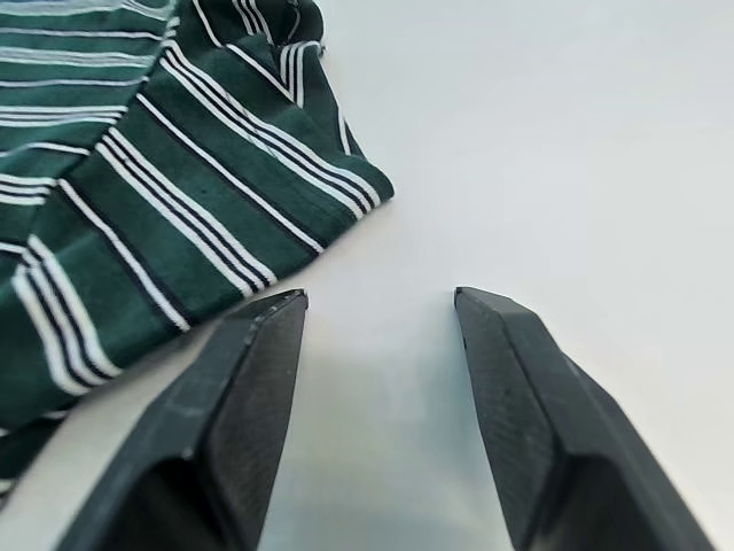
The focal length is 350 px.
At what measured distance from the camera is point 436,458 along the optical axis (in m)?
0.089

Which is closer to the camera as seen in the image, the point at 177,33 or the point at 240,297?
the point at 240,297

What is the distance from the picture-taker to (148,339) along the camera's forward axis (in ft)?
0.316

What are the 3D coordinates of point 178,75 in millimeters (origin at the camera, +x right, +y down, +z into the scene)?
(-77, -86, 140)

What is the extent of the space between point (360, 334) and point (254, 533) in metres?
0.053

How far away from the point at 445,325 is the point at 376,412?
0.104 feet

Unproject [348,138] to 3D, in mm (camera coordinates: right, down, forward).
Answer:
(-8, -56, 128)

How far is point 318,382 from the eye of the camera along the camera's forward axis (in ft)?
0.319

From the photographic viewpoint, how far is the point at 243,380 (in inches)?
2.39

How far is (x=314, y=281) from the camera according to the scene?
109mm

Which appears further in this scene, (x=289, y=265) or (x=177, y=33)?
(x=177, y=33)

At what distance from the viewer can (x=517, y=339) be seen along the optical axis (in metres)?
0.066

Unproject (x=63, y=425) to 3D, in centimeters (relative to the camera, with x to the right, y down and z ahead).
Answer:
(-8.6, 3.8, 9.6)

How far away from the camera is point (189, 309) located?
3.93 inches

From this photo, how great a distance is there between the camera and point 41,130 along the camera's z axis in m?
0.133

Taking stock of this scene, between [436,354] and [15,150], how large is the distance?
16.9cm

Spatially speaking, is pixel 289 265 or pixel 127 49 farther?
pixel 127 49

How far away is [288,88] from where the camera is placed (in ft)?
0.430

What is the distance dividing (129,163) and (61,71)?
0.265 feet

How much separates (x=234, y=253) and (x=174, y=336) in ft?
0.097

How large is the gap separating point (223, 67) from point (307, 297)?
0.104 meters
